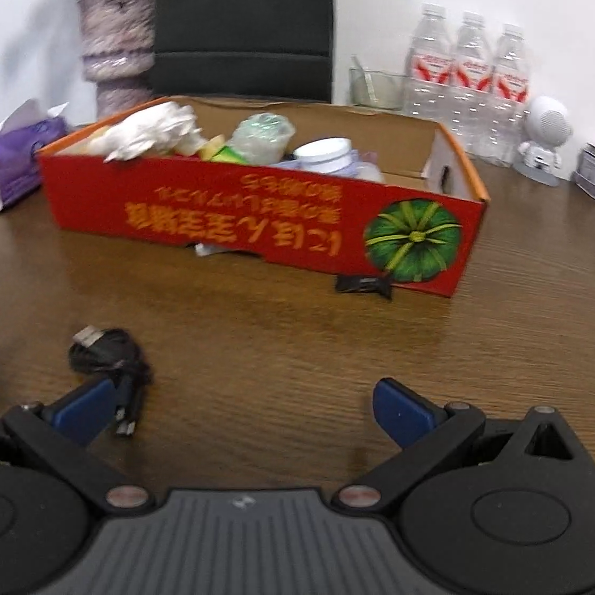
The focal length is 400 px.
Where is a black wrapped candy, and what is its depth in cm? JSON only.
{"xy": [366, 285], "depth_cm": 23.4}
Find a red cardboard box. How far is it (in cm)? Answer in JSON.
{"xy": [244, 223], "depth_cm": 25.0}
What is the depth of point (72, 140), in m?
0.307
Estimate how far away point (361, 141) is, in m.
0.398
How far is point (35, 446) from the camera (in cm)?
6.7
